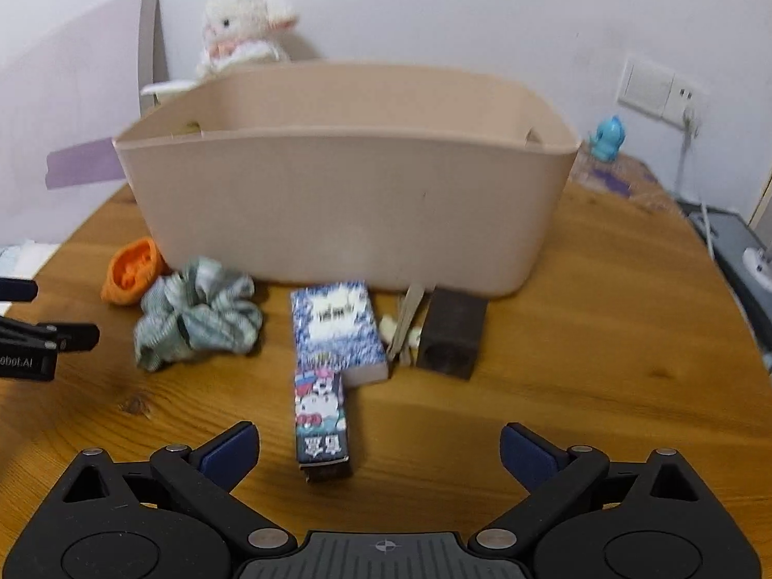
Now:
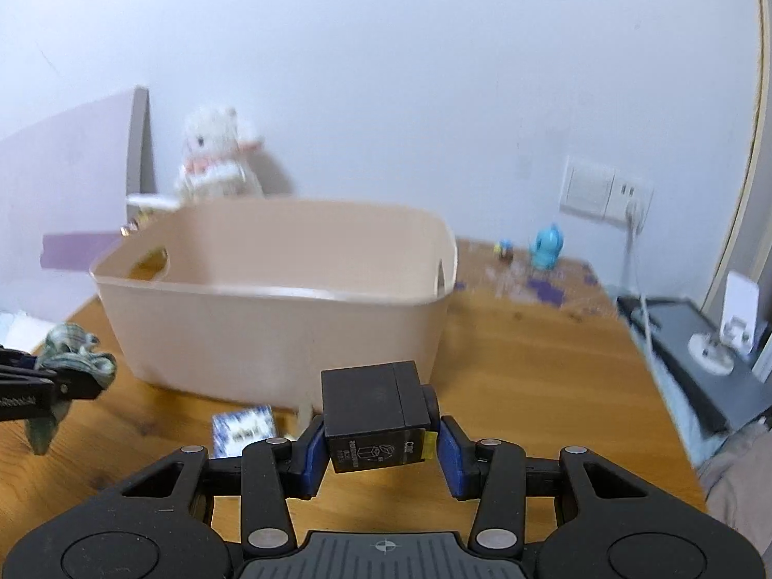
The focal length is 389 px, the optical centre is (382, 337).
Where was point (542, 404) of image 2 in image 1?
[636, 292]
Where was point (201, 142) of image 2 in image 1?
[227, 23]
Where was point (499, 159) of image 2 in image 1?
[556, 46]
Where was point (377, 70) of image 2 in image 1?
out of view
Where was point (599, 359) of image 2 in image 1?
[676, 254]
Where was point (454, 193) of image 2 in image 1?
[508, 77]
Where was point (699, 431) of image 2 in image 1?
[757, 345]
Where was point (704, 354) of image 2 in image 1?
[759, 269]
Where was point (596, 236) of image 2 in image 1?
[652, 136]
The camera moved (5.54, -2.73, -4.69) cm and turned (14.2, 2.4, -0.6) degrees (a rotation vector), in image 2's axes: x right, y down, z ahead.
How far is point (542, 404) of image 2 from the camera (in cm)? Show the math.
In image 1: (636, 292)
Lens distortion: too large to triangulate
Depth ≈ 33.3 cm
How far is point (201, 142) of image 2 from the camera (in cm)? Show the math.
In image 1: (227, 23)
Lens distortion: too large to triangulate
Depth ≈ 51.0 cm
